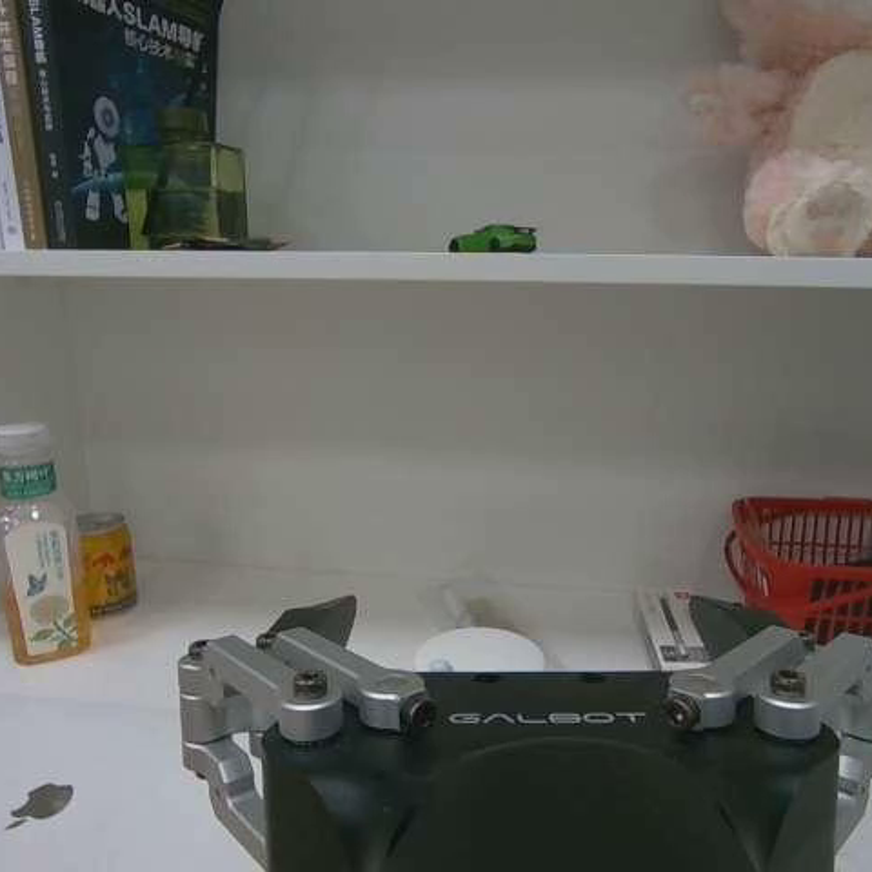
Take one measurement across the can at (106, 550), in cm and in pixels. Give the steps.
Real size ~ 9.6 cm
Opposite edges: (102, 513), (114, 611)
Size in the image = sqrt((114 - 102)**2 + (611 - 513)**2) = 99 px
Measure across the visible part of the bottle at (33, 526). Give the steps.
Real size ~ 20.7 cm
Opposite edges: (19, 423), (53, 660)
Size in the image = sqrt((53 - 19)**2 + (660 - 423)**2) = 239 px
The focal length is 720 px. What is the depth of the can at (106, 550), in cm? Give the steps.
Distance from the camera = focal length * real size / size in the image = 720 * 9.6 / 99 = 69.8 cm
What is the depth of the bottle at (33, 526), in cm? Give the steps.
Distance from the camera = focal length * real size / size in the image = 720 * 20.7 / 239 = 62.4 cm
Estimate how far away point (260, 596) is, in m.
0.745
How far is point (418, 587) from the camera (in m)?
0.766
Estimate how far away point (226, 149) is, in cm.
59.1
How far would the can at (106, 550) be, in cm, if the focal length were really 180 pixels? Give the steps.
Distance from the camera = focal length * real size / size in the image = 180 * 9.6 / 99 = 17.5 cm
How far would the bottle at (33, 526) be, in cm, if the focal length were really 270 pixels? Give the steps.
Distance from the camera = focal length * real size / size in the image = 270 * 20.7 / 239 = 23.4 cm
